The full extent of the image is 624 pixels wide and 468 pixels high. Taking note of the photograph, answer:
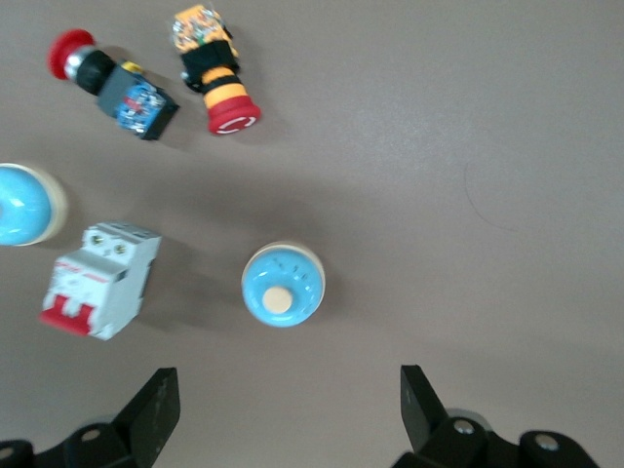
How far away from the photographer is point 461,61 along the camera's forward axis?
0.265 m

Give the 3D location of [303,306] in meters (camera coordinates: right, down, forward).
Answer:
(-0.007, 0.051, 0.269)

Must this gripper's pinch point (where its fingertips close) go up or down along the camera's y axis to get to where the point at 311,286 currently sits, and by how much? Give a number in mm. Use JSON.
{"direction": "up", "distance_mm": 24}

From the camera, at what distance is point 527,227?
0.936 ft

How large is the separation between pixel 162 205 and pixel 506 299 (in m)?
0.281

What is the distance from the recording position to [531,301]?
0.296 m

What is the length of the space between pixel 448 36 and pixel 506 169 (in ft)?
0.340

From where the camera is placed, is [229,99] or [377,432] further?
[377,432]

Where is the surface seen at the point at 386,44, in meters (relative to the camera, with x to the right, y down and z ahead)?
(0.051, -0.135, 0.265)

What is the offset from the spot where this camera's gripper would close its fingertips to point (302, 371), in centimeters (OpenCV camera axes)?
(0.1, 5.5, 15.2)

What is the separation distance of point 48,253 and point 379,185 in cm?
27.2

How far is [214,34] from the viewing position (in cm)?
24.3

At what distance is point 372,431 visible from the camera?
1.064ft

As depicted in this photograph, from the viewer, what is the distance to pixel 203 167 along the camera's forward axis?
11.31 inches

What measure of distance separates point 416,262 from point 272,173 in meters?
0.131

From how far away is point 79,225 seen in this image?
300 mm

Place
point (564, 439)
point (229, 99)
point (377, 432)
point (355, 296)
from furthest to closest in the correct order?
point (377, 432), point (355, 296), point (229, 99), point (564, 439)

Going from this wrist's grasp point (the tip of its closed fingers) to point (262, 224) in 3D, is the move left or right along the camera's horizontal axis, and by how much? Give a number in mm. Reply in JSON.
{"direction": "left", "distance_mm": 29}

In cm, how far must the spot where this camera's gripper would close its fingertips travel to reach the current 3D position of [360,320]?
15.0

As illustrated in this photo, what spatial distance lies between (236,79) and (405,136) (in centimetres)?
12.6

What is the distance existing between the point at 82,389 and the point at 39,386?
38 mm

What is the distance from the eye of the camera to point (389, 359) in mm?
311

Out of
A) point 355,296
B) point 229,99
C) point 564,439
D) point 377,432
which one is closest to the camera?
point 564,439

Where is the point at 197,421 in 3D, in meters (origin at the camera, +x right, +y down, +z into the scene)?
(-0.103, 0.164, 0.329)

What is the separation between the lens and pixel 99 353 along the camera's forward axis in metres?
0.321

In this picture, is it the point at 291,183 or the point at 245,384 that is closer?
the point at 291,183
